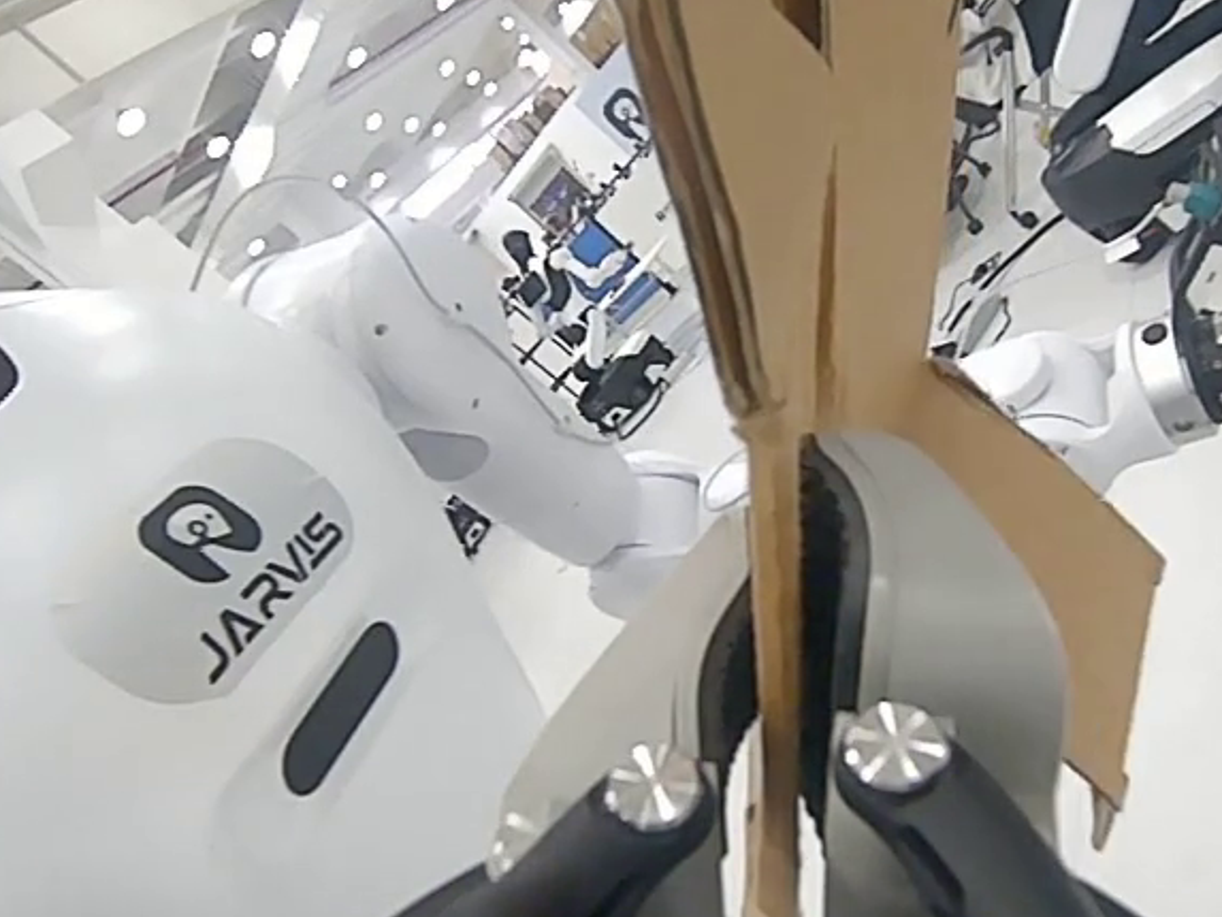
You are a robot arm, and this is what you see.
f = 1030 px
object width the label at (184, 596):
6.0 cm
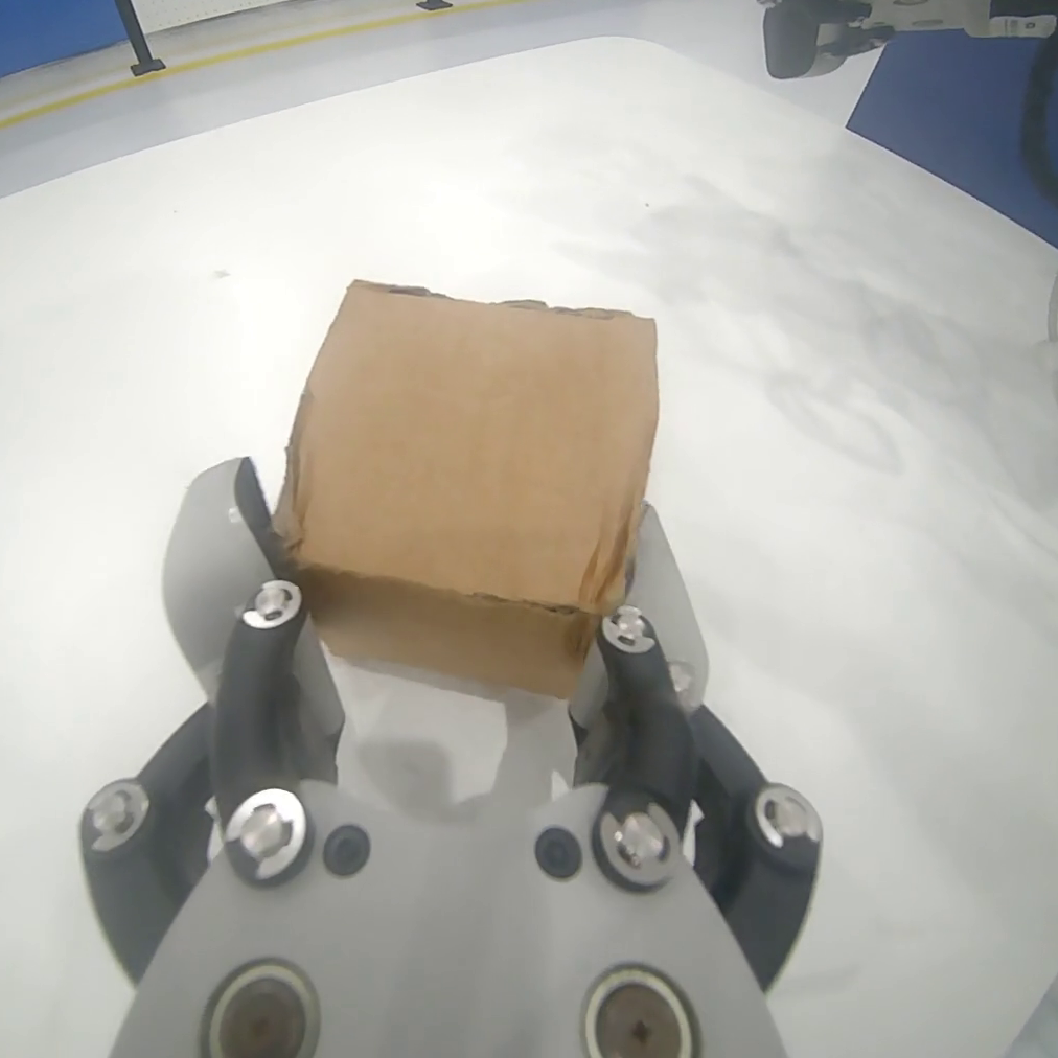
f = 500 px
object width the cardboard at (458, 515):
7.3 cm
